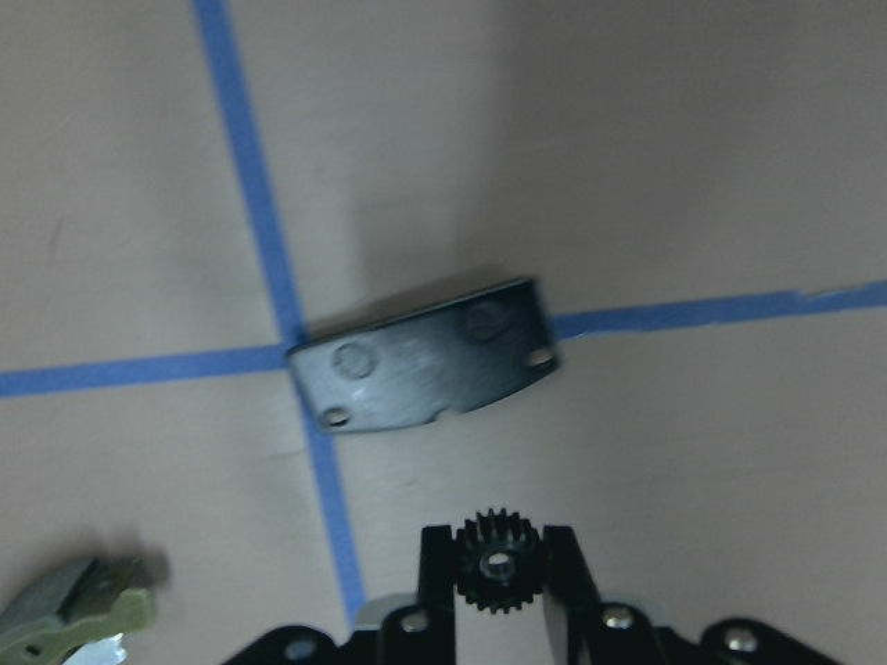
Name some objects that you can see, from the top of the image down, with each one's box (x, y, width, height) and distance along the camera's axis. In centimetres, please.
black metal plate: [290, 278, 269, 154], 21.4 cm
green plastic part: [0, 558, 155, 107], 23.2 cm

